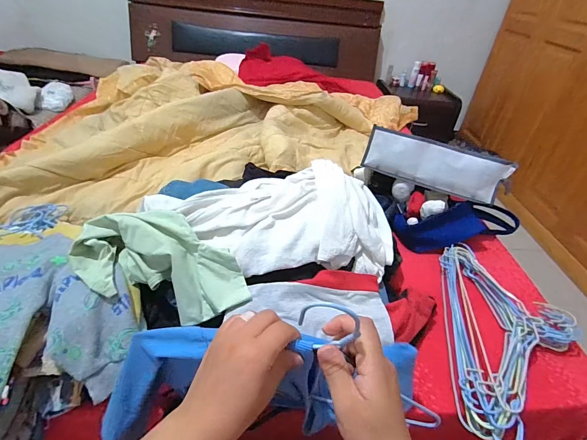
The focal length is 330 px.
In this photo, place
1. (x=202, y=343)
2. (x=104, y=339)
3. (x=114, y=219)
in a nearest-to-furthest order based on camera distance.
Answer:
(x=202, y=343) < (x=104, y=339) < (x=114, y=219)

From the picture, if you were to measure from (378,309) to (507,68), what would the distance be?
2.198 m

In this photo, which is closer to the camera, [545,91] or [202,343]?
[202,343]

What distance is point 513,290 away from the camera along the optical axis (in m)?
0.783

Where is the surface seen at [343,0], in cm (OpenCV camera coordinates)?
(32.4, -142.0, 208.7)

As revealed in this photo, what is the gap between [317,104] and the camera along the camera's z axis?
133.1cm

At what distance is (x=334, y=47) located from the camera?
2158 millimetres

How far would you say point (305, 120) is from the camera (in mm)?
1363

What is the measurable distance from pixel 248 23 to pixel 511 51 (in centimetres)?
171.6

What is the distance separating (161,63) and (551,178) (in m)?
2.201

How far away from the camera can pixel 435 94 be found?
2363mm

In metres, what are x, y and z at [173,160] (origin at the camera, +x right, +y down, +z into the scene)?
(-0.415, -0.208, 1.138)

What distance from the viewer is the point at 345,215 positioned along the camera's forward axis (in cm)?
57.8

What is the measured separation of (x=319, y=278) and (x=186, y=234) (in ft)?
0.750

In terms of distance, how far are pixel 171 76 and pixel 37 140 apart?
0.519 metres

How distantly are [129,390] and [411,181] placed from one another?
786mm

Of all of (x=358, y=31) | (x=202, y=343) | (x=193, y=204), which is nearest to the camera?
(x=202, y=343)

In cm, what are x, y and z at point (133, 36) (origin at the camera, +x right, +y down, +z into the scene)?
(-103.5, -119.7, 212.3)

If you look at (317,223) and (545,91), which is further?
(545,91)

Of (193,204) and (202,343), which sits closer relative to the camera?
(202,343)

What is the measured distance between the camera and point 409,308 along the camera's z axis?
0.585m

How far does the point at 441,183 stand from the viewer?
0.855 meters

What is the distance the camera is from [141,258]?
1.712 ft
